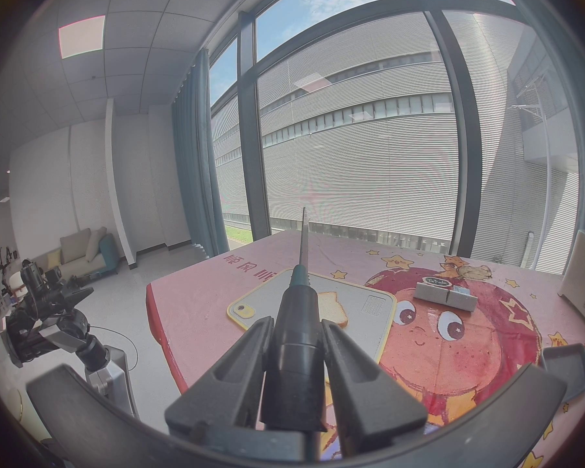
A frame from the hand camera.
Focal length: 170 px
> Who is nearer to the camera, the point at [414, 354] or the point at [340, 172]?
The point at [414, 354].
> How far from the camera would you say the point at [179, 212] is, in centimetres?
281.4 cm.
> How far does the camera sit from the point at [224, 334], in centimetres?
22.6 cm.
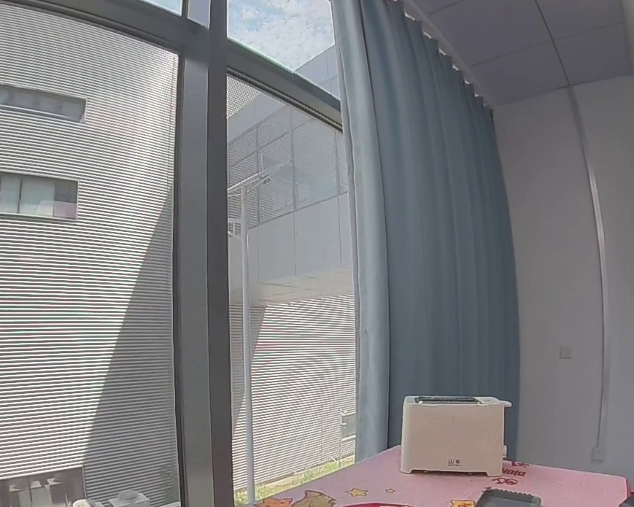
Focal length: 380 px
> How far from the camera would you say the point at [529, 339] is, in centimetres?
260.0 cm.
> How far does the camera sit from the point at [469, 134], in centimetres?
240.6 cm.
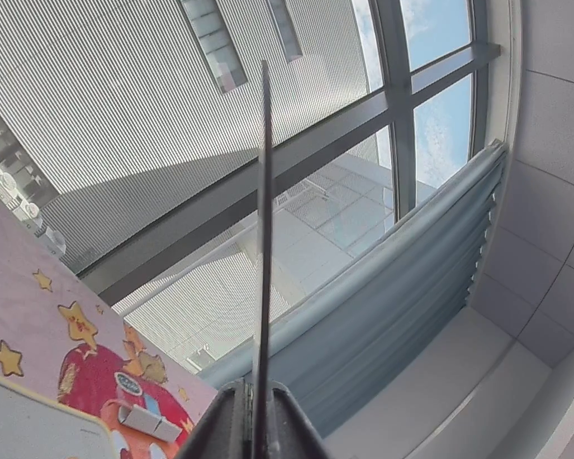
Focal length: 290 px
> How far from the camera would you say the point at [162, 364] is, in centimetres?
54.1 cm.
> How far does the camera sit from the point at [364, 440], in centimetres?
224.4 cm.
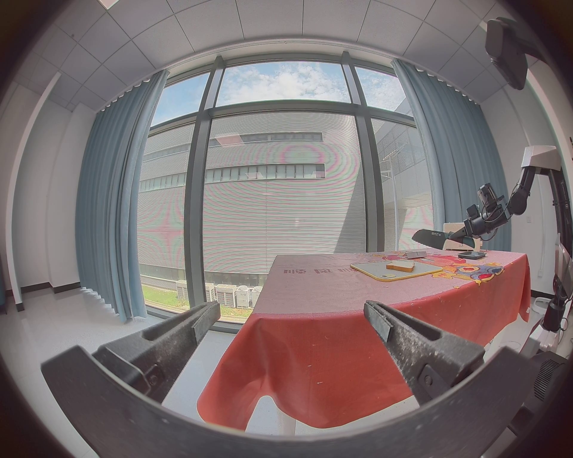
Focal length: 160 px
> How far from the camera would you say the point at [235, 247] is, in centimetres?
122.4 cm.
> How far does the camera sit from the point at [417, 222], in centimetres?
116.0 cm.
